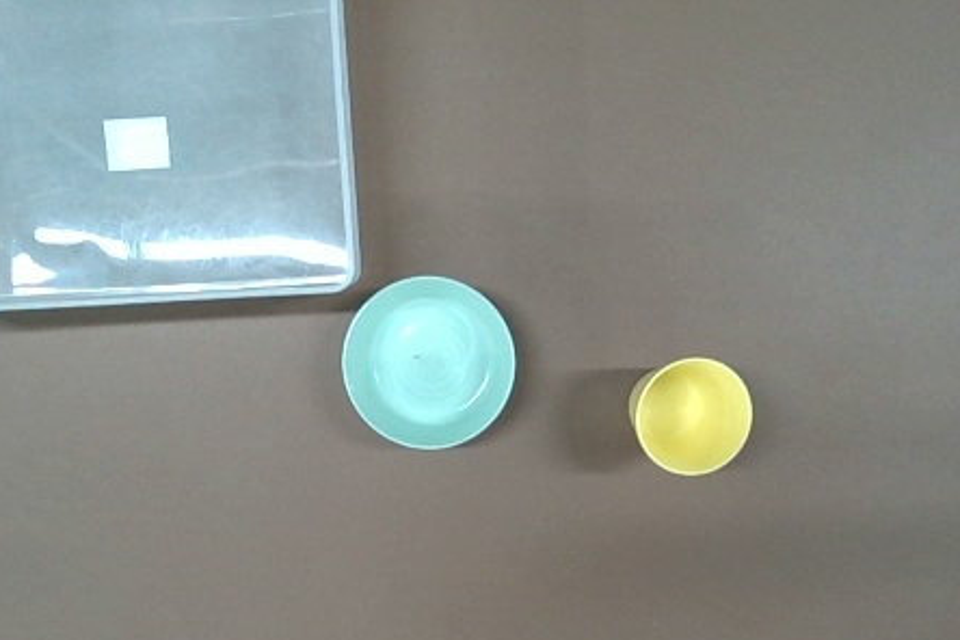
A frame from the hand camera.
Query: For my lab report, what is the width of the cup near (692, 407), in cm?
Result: Looks like 8 centimetres.
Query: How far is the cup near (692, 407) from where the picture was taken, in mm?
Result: The depth is 585 millimetres.
